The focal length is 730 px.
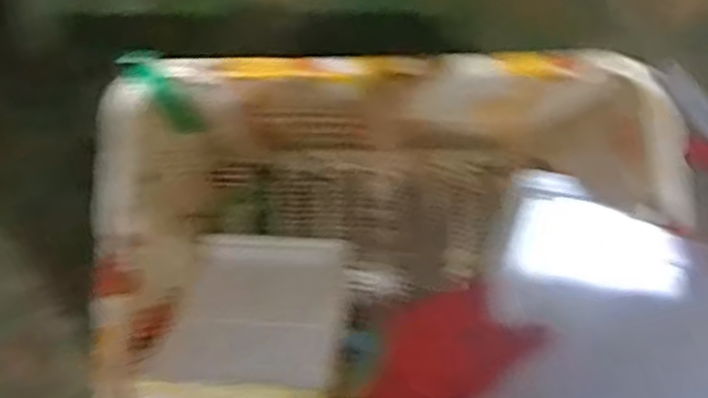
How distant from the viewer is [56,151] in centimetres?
127.3

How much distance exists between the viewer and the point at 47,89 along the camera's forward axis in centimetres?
126.2

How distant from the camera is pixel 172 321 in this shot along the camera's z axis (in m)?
0.93

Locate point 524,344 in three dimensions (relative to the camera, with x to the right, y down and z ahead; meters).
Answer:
(0.122, 0.104, 0.526)

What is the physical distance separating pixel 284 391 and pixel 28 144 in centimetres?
70.9

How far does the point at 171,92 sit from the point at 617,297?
0.58 meters

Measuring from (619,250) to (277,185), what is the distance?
2.465ft

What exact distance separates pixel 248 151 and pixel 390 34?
0.31m

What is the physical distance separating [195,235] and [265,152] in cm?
18.8

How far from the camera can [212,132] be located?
1.17 metres

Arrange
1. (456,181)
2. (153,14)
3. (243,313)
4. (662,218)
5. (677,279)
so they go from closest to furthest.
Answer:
1. (677,279)
2. (662,218)
3. (243,313)
4. (456,181)
5. (153,14)

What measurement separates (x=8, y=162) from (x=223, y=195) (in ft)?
1.23

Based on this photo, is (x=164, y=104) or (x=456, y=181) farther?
(x=456, y=181)

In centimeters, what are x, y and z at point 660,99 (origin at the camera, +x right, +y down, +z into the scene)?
(35.9, -11.7, 85.6)

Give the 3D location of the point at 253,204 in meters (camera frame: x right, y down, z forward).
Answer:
(-0.168, 0.010, 1.216)

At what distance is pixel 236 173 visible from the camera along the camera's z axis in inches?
47.19

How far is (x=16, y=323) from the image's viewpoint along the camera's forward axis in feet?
4.00

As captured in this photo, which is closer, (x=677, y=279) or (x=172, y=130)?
(x=677, y=279)

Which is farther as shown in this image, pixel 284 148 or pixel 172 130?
pixel 284 148

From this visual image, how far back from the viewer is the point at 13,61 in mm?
1227

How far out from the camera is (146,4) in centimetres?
131.0

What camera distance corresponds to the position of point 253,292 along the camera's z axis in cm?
101.3

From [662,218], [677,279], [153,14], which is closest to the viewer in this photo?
[677,279]
